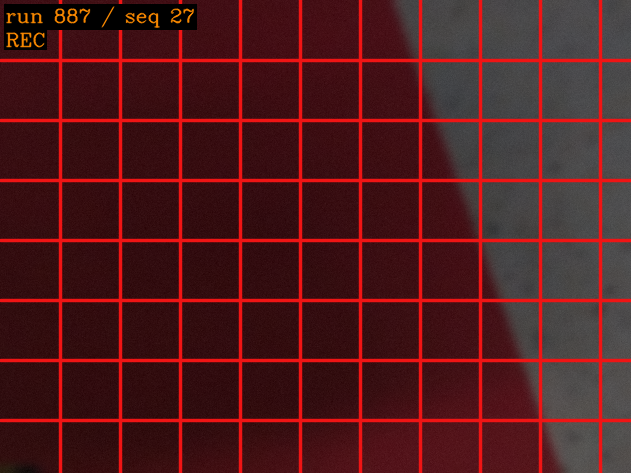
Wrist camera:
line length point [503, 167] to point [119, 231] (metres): 0.11
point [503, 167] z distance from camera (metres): 0.18
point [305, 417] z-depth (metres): 0.15
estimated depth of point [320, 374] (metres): 0.16
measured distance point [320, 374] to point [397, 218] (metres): 0.05
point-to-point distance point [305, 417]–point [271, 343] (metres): 0.02
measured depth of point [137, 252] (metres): 0.16
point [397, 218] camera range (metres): 0.17
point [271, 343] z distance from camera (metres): 0.16
